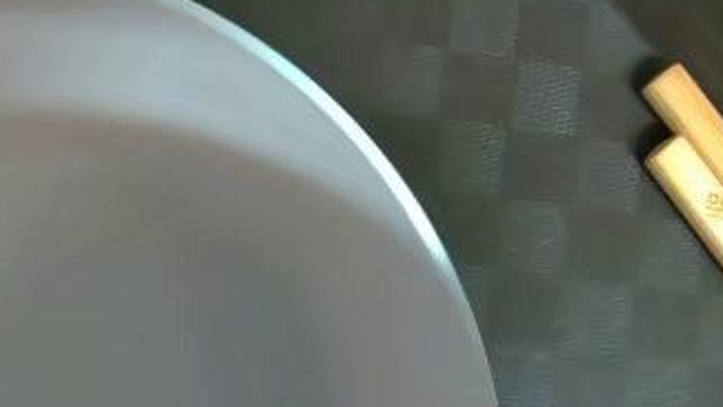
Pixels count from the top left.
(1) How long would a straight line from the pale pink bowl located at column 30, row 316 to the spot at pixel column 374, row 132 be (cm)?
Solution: 6.5 centimeters
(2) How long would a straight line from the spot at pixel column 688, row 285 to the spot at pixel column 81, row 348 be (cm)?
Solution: 10.5 centimeters
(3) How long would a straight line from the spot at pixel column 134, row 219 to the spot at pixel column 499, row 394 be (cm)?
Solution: 6.8 centimeters
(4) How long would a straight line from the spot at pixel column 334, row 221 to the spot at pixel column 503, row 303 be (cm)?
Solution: 3.8 centimeters
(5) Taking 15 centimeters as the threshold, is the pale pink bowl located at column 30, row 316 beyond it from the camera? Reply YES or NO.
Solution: NO
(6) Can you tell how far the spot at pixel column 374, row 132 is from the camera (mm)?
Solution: 130 millimeters
